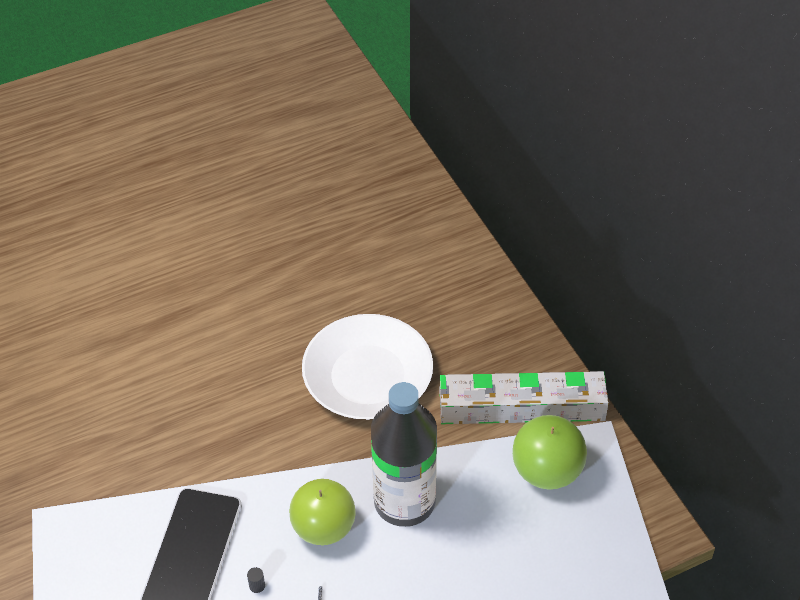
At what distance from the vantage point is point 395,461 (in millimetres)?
1453

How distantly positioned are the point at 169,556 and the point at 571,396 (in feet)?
1.569

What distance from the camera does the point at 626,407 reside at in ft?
6.692

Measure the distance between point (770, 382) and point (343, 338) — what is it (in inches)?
19.61

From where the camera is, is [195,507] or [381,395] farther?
[381,395]

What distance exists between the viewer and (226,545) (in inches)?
60.24

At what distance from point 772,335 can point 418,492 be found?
0.437m

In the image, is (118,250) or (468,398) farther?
(118,250)

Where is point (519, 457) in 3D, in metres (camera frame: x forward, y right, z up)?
(1.546, 0.129, -0.170)

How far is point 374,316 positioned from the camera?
5.618 ft

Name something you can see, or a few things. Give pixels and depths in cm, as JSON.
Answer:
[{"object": "plate", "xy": [364, 363], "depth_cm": 169.0}, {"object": "cap", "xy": [256, 580], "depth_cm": 148.4}]

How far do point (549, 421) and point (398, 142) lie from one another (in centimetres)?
53.9

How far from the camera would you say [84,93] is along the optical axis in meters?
1.997

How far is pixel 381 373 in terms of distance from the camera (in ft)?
5.515

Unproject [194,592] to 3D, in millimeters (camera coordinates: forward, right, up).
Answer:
(1495, -215, -306)

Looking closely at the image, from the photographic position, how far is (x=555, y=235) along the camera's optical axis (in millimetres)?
2057

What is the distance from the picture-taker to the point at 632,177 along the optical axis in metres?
1.770

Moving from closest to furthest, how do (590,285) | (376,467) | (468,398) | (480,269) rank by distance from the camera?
(376,467), (468,398), (480,269), (590,285)
